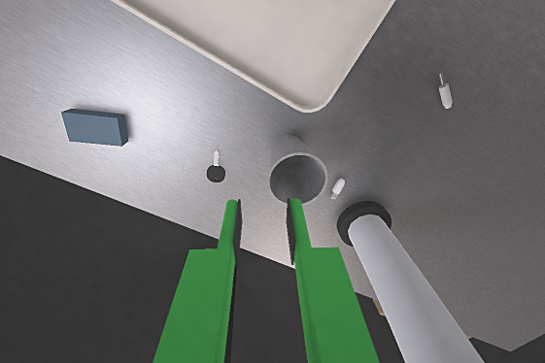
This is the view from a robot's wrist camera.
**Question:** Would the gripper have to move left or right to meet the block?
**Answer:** left

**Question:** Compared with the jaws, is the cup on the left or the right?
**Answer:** right

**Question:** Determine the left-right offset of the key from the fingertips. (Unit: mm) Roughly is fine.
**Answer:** 71 millimeters left

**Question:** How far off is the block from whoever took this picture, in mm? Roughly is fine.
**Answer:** 311 millimeters

